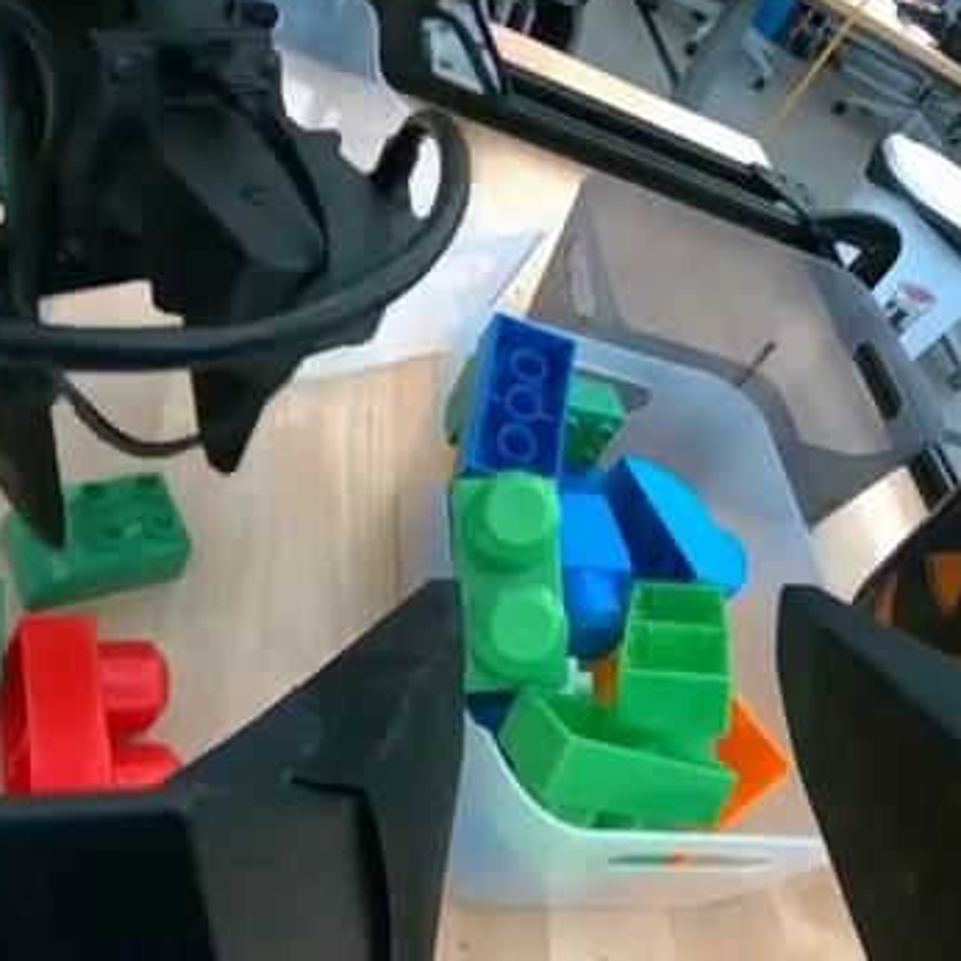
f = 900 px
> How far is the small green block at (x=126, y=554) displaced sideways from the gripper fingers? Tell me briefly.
Estimate: 5.5 inches to the left.
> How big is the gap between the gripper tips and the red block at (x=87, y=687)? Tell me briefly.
My estimate: 7.1 inches.
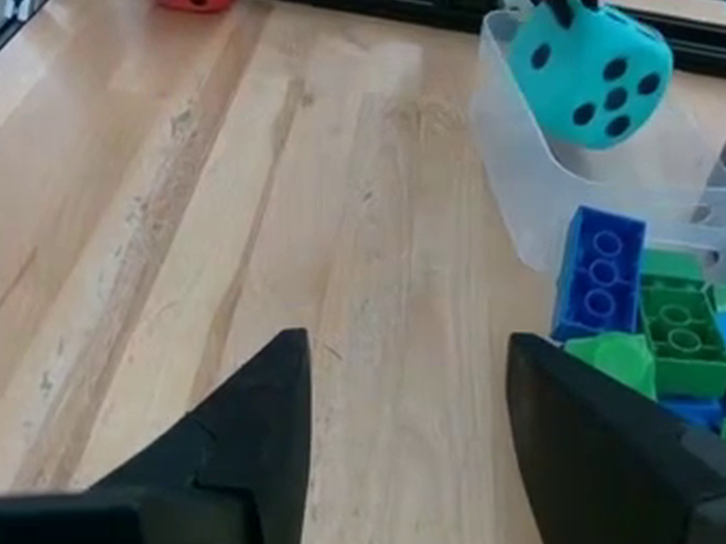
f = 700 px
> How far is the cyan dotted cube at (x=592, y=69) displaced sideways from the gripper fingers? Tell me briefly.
Estimate: 5.5 inches to the right.
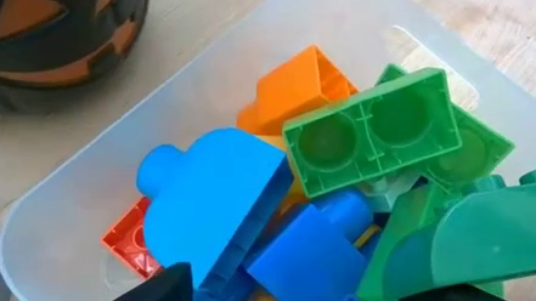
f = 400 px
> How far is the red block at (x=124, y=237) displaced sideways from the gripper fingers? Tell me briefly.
Estimate: 2.9 inches to the left.
